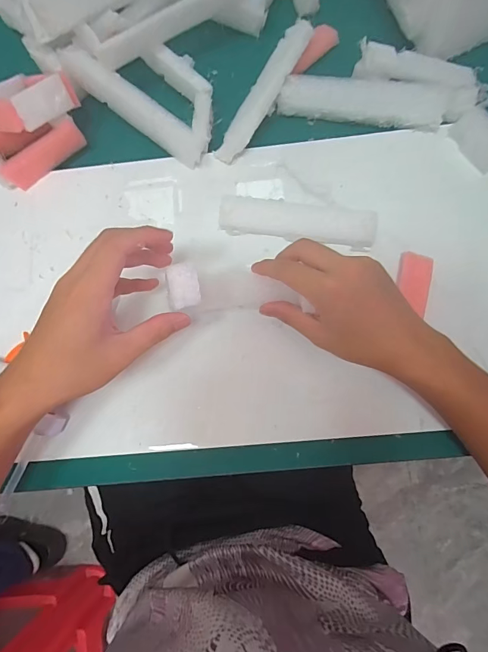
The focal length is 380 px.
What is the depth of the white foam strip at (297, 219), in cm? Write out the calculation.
Edges: (219, 212), (376, 230)
True span ~ 15.6 cm
Apparent span = sqrt((376 - 219)**2 + (230 - 212)**2) = 158 px
Distance = focal length * true span / apparent span = 380 * 15.6 / 158 = 37.5 cm
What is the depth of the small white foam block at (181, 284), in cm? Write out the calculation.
Edges: (181, 263), (181, 310)
True span ~ 3.3 cm
Apparent span = 310 - 263 = 47 px
Distance = focal length * true span / apparent span = 380 * 3.3 / 47 = 26.7 cm
